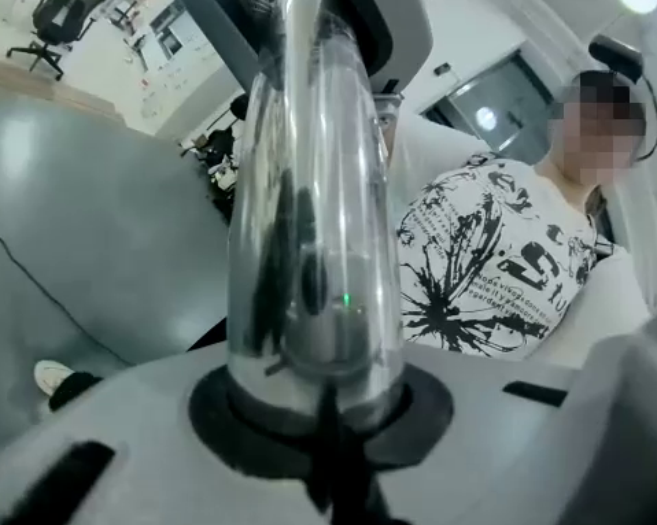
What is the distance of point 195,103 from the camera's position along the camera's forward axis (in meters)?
1.617

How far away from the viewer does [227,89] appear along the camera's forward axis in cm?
170.9

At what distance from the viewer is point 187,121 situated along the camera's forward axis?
1769mm

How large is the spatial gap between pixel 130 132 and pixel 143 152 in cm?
24.4

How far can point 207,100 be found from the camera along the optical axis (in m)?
1.690

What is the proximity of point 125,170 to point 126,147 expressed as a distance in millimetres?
287

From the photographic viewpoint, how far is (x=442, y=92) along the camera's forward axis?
1.652 meters

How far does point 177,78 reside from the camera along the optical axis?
1.421 meters

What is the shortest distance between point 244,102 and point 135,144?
108.9 centimetres

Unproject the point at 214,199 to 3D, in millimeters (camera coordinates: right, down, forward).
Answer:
(-1125, -598, 1796)

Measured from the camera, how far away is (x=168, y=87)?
1447 mm

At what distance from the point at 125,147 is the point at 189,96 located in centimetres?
106.8

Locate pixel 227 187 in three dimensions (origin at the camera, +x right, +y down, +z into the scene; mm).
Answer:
(-972, -701, 1744)

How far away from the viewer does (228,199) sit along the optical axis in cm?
181.0

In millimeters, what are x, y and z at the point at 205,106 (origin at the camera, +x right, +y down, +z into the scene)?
(-1446, -1789, 1736)

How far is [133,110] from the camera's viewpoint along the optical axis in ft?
4.756
